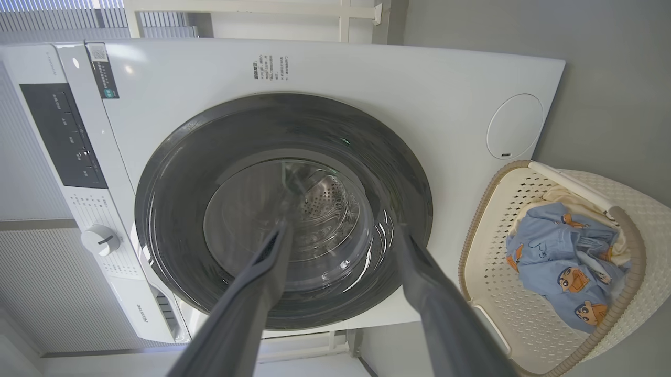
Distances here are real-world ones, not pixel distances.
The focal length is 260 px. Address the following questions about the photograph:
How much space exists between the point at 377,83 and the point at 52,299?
5.904 ft

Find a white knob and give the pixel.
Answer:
(100, 240)

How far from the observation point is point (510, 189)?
0.397 metres

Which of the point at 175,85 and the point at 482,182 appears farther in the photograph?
the point at 482,182

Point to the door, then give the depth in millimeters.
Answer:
[283, 210], 479 millimeters

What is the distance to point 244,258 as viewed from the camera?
484 millimetres

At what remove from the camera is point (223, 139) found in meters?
0.318

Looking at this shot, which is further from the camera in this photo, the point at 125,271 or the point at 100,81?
the point at 125,271

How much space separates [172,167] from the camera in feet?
1.057

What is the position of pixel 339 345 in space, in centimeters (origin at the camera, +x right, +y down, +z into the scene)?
(3.4, 107.5, 172.3)

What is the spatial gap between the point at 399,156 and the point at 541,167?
0.172 metres

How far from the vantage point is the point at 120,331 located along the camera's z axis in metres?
1.334

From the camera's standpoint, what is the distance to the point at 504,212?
42.4 centimetres

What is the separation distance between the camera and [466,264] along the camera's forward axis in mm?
472

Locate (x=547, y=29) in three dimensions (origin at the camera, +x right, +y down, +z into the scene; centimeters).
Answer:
(36.7, -27.4, 42.4)

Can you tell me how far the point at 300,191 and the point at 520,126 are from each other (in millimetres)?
384

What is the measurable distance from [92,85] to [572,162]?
693 mm

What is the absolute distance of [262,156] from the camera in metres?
0.354

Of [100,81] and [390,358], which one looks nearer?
[100,81]
